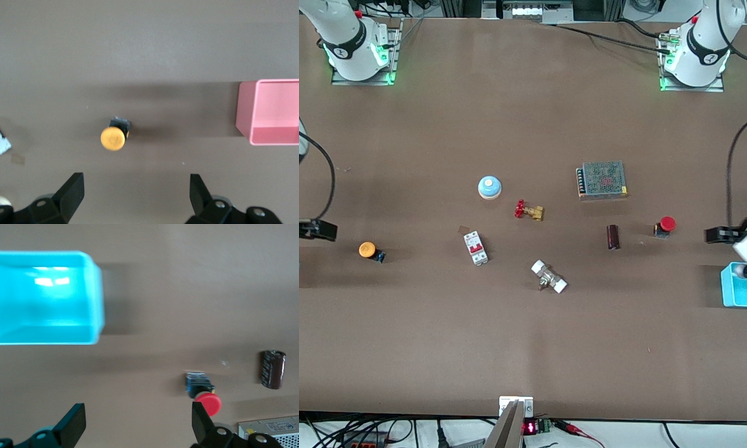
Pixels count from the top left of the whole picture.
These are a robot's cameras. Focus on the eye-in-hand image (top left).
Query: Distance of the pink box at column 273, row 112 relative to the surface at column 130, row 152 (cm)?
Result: 30.0 cm
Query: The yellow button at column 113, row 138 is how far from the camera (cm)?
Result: 28.8 cm
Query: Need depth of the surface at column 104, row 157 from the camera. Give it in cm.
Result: 38.1 cm
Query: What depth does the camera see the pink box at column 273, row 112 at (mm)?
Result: 357 mm
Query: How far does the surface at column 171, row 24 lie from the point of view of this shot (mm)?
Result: 323 mm
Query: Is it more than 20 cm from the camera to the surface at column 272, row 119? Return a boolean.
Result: true
